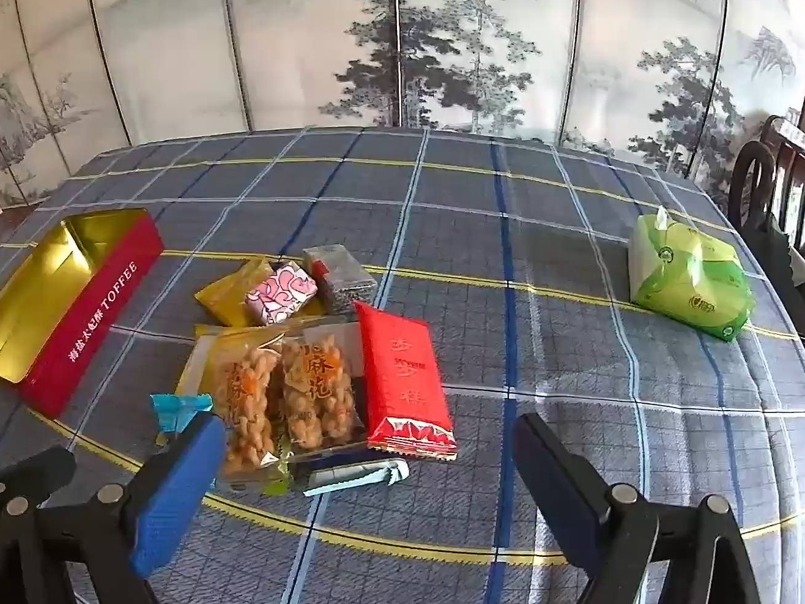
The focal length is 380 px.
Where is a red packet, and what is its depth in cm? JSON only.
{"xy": [404, 384], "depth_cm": 21.5}
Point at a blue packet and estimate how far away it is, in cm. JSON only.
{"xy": [177, 409], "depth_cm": 19.6}
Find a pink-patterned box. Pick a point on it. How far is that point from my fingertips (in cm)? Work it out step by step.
Where the fingertips would meet: pixel (369, 410), depth ≈ 12.9 cm
Pink-patterned box: pixel (282, 300), depth ≈ 25.9 cm
Ahead = object depth - fingertip depth = 25.9 - 12.9 = 13.0 cm
Right of the fingertips ≈ -6.0 cm
Down from the fingertips ≈ -4.1 cm
Distance = sqrt(ahead^2 + right^2 + down^2) = sqrt(13.0^2 + (-6.0)^2 + (-4.1)^2) = 14.9 cm
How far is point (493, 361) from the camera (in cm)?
25.2
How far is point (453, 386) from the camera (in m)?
0.242
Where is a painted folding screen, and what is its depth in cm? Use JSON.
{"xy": [373, 36], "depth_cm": 79.2}
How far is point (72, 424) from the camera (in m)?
0.224
